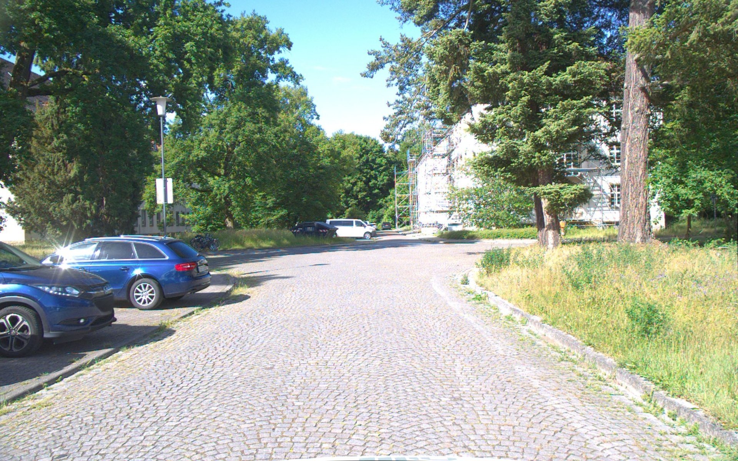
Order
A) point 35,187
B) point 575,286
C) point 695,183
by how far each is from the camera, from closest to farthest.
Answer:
1. point 575,286
2. point 695,183
3. point 35,187

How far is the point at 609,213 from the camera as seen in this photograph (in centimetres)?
5497

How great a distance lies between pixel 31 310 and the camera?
8024 millimetres

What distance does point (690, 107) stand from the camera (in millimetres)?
20231

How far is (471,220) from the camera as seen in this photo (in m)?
50.1

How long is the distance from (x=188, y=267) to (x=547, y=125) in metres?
12.0

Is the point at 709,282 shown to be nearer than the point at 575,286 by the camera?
Yes

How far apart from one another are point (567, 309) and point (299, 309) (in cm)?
510

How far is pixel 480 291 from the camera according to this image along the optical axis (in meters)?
14.4

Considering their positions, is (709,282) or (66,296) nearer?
(66,296)

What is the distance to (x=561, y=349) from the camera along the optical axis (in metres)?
7.93

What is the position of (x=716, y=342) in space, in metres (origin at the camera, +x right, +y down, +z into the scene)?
(3.23, 1.04, 5.87)

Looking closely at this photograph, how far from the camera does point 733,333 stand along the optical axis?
20.9 feet

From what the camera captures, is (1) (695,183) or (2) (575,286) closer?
(2) (575,286)

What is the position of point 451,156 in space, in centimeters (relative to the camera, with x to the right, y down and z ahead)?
(867, -762, 7068)

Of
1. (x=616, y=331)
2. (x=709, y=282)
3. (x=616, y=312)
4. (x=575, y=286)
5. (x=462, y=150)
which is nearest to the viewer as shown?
(x=616, y=331)

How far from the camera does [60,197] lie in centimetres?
4490

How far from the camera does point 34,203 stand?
44.3 m

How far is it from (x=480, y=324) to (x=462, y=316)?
2.51ft

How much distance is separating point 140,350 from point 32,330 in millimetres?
1481

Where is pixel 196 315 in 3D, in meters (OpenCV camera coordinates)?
(-3.59, 1.69, 12.49)

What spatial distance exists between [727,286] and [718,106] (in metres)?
13.8

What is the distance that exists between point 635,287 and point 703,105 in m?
14.5
